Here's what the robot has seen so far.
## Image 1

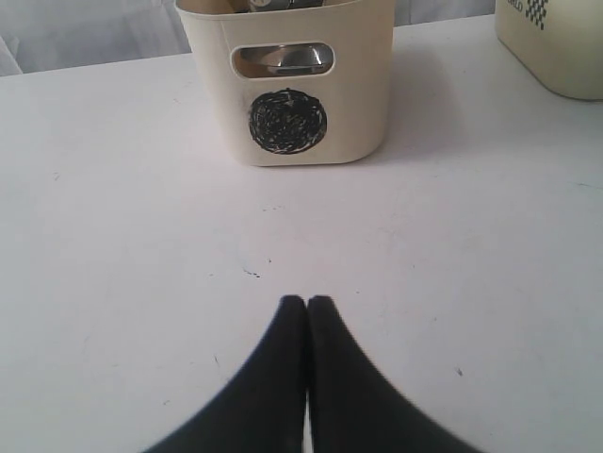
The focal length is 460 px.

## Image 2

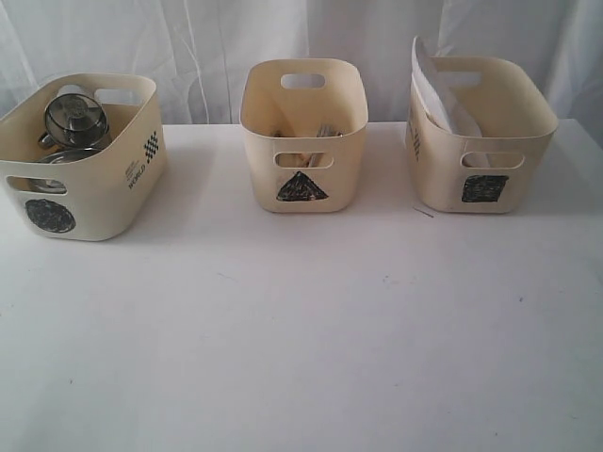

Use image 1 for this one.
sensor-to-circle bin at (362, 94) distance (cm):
37.7
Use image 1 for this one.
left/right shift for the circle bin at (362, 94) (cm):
4.9 right
